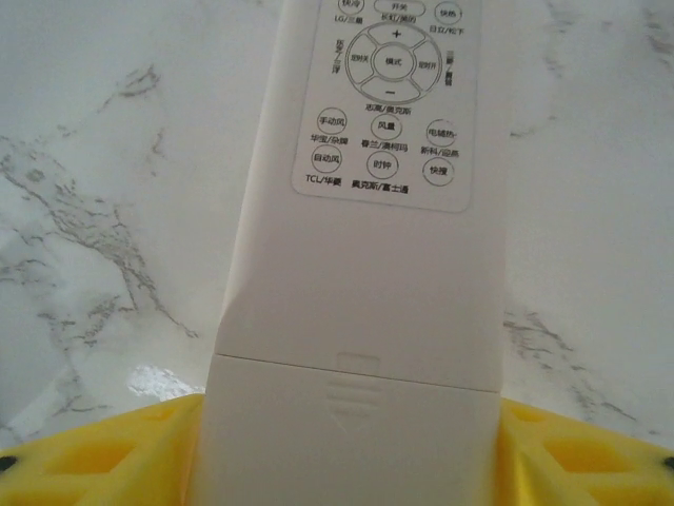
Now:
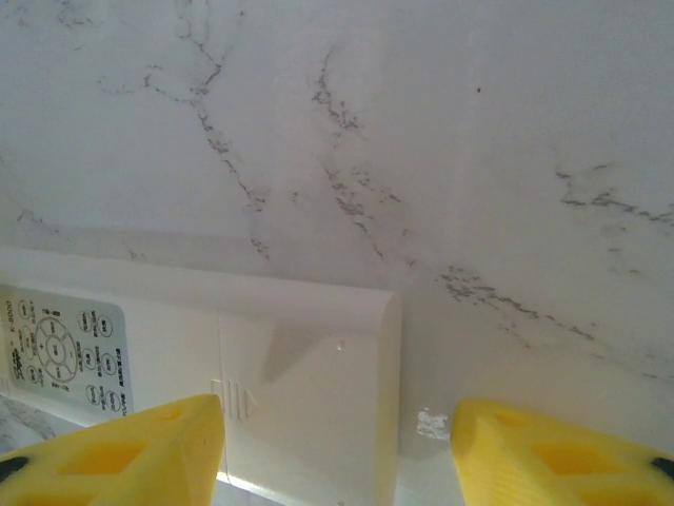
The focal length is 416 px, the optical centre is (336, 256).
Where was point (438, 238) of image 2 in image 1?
out of view
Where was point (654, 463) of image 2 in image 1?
on the gripper
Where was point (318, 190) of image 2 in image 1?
[633, 24]
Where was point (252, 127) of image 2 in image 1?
out of view
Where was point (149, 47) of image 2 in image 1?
out of view
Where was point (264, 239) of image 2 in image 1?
[560, 59]
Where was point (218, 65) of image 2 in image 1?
out of view
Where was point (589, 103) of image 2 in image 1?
out of view
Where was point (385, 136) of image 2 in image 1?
out of view
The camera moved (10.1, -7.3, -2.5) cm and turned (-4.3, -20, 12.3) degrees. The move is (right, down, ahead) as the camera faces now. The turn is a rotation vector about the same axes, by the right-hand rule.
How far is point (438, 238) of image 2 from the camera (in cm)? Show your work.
Same point in image 1: out of view, so can't triangulate
Estimated depth ~ 8.9 cm
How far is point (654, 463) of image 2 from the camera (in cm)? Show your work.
Same point in image 1: it moves with the camera, so can't triangulate
Estimated depth ~ 6.2 cm
